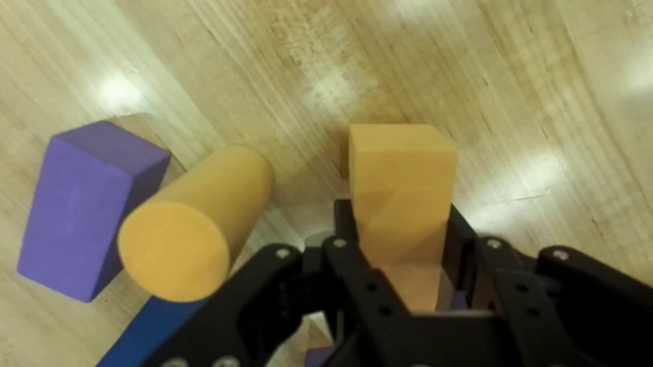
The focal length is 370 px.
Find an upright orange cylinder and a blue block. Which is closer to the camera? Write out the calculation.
Upright orange cylinder: pixel (176, 250), depth ≈ 12.4 cm
Blue block: pixel (148, 332), depth ≈ 17.6 cm
Compare the depths: 12.4 < 17.6
Answer: upright orange cylinder
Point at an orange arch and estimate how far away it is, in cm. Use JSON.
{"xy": [402, 168], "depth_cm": 13.8}
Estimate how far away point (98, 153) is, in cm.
16.0
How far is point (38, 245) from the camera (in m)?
0.17
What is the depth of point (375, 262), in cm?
15.4
